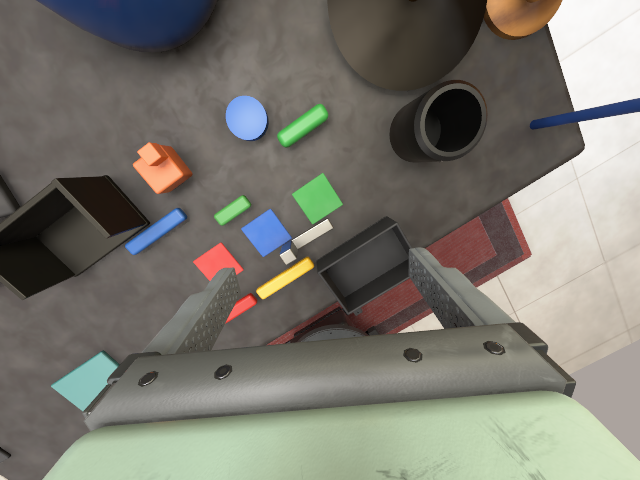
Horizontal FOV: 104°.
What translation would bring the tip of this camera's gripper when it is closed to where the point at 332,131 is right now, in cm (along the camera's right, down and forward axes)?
(1.7, -18.2, 21.1)

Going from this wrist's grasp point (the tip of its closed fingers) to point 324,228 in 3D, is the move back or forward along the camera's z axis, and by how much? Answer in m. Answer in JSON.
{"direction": "forward", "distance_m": 0.246}

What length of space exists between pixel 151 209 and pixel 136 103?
150 millimetres

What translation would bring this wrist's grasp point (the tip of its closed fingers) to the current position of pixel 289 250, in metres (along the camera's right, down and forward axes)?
(-0.046, -0.005, 0.206)

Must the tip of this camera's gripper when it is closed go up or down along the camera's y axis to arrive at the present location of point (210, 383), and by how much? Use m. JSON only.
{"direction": "down", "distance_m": 0.016}

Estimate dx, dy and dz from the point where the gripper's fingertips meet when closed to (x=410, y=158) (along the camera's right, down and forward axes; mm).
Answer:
(127, -136, 192)

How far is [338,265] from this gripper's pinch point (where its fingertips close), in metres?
0.270

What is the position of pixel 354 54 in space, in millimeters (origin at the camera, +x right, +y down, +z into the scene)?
(46, -248, 335)

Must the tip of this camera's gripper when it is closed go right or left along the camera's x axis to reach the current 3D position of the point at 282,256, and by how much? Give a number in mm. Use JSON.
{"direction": "left", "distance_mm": 57}

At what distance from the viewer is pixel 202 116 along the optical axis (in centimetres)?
35.9

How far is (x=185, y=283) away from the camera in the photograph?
42.9cm

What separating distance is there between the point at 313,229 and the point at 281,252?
0.222 feet

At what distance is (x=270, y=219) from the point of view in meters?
0.402

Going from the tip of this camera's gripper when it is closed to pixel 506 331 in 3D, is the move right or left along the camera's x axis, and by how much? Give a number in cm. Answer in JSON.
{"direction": "right", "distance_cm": 5.0}

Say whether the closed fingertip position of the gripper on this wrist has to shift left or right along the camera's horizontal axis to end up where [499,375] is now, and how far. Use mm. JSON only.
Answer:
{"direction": "right", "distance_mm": 40}

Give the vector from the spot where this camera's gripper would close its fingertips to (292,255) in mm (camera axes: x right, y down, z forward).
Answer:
(-42, 3, 208)

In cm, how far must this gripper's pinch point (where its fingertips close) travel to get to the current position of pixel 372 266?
28.6

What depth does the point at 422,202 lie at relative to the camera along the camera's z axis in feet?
1.346

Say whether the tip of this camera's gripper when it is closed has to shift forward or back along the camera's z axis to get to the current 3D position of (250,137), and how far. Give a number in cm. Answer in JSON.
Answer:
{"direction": "forward", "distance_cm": 19.1}

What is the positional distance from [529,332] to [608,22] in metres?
1.647
